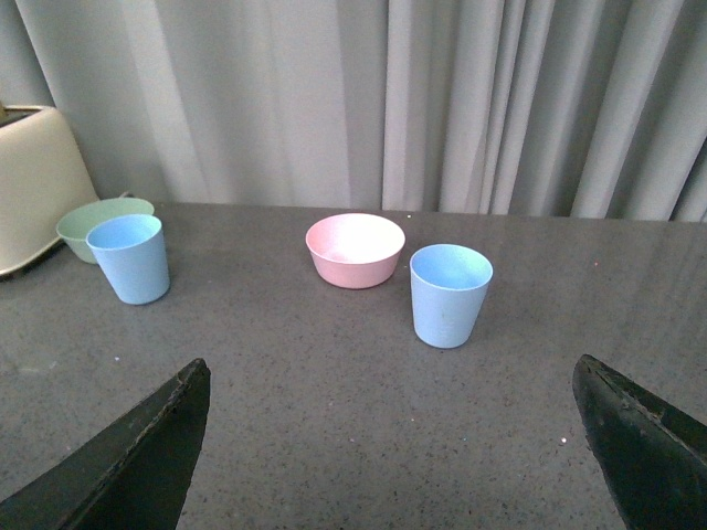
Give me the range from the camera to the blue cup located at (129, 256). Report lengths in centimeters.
About 46.2 centimeters from the camera.
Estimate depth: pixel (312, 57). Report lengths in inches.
Around 22.8 inches.
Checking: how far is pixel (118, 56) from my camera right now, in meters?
Pixel (118, 56) sits about 0.632 meters away.
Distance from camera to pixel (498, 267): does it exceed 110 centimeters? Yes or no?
No.
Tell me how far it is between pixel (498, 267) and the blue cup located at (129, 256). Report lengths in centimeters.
About 43.6 centimeters, straight-line.
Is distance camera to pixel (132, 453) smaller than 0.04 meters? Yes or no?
No.
